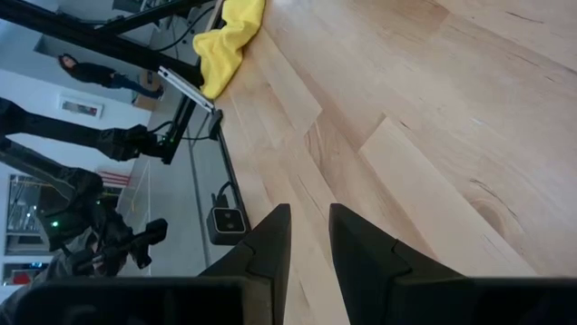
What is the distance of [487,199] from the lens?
191mm

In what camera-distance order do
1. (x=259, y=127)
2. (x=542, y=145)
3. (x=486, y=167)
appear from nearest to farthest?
(x=542, y=145) → (x=486, y=167) → (x=259, y=127)

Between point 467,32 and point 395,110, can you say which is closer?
point 467,32

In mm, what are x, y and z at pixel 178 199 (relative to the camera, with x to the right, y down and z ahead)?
(-1155, 386, 3070)

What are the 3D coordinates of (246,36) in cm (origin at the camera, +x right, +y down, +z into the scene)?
(-7.5, -22.3, 52.3)

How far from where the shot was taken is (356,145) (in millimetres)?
291

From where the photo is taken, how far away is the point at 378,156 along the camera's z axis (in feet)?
0.874

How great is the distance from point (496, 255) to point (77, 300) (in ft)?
0.711

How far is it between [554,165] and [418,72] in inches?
4.79

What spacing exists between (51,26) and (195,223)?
2.213m

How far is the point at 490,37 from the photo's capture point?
209 mm

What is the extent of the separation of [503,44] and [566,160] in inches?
3.44

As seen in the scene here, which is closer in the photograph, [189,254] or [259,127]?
[259,127]

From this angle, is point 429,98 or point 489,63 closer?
point 489,63

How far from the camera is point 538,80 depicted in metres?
0.181

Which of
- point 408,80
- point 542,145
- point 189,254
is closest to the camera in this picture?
point 542,145

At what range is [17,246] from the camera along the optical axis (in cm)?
392.8

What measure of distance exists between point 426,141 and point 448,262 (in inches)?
3.60

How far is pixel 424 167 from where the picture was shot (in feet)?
0.756

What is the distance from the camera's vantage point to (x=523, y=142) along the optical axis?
0.181 m

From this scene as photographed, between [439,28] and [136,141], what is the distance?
751 mm

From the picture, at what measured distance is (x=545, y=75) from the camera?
17.9 centimetres

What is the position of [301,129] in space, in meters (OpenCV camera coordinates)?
(0.016, -0.041, 0.369)
